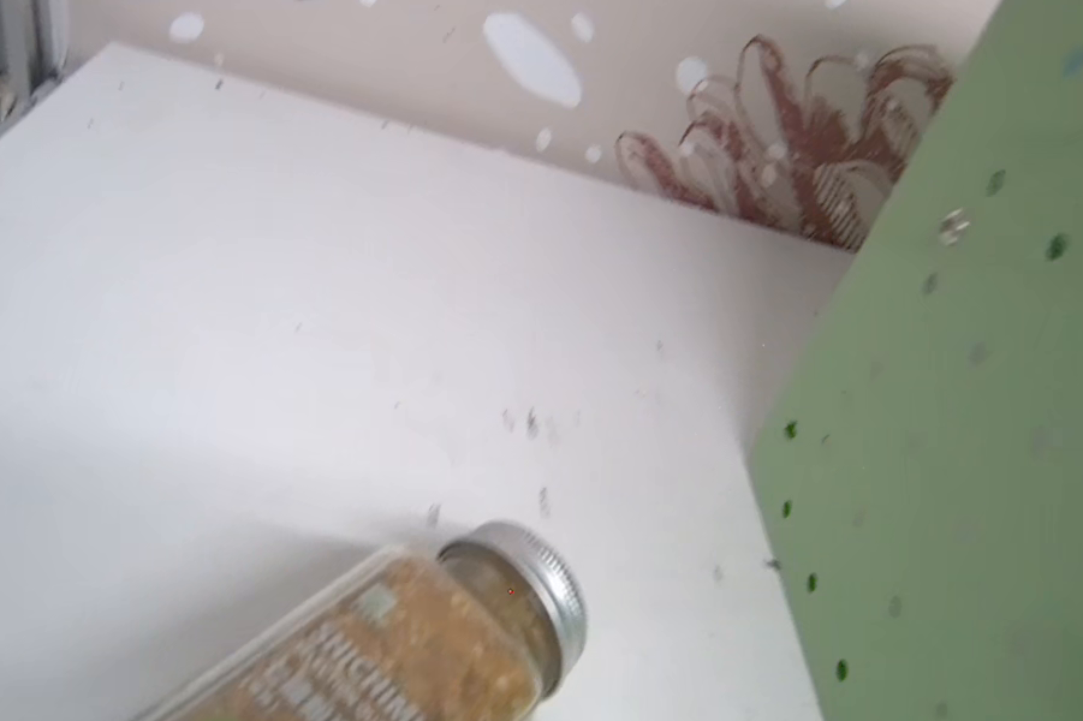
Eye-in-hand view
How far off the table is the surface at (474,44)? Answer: It's 4.6 centimetres up.
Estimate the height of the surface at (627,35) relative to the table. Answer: Its height is 7.2 centimetres.
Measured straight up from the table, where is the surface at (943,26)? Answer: It's 12.2 centimetres up.
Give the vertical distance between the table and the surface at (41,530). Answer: It's 0.0 centimetres up.
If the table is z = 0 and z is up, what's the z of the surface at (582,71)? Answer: It's 4.8 centimetres up.
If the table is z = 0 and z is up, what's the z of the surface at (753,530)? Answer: It's 0.0 centimetres up.
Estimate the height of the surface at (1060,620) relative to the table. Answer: Its height is 8.7 centimetres.
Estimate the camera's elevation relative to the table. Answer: The camera is at 19.5 centimetres.
